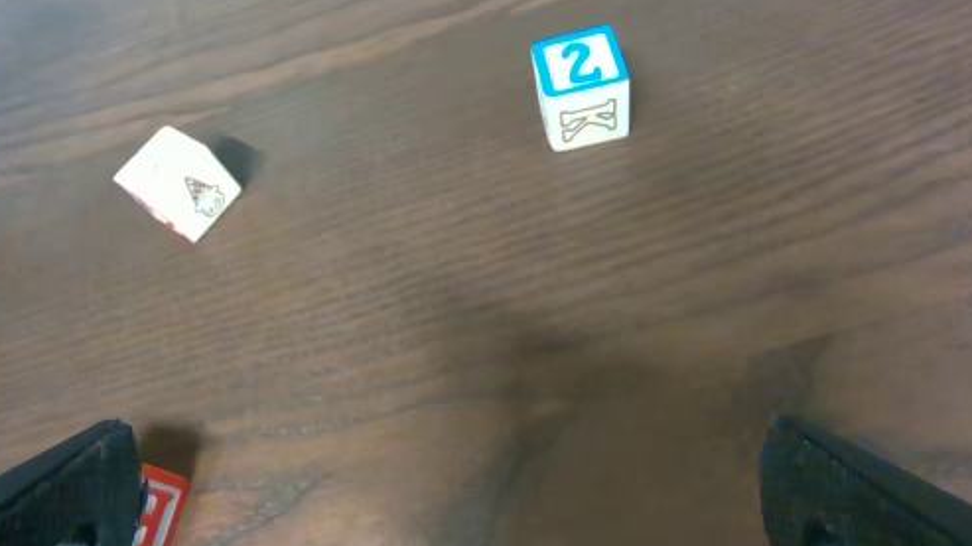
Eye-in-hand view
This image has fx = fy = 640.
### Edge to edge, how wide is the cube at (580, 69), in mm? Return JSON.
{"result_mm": 31}

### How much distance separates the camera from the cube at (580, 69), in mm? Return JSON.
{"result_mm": 222}

